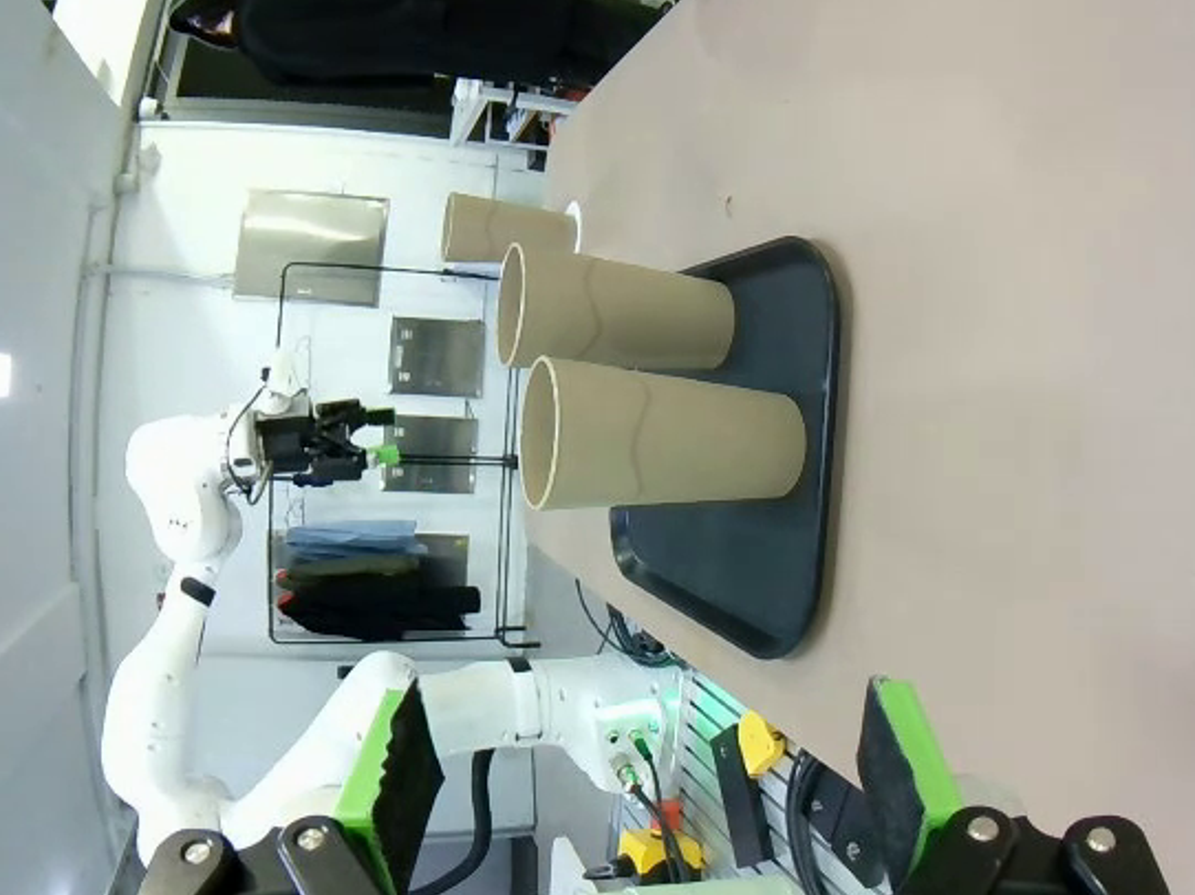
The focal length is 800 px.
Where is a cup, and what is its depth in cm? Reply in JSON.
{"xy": [569, 305], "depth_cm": 50.4}
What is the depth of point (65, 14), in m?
2.94
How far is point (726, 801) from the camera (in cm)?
81.6
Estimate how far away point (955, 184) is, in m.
0.35
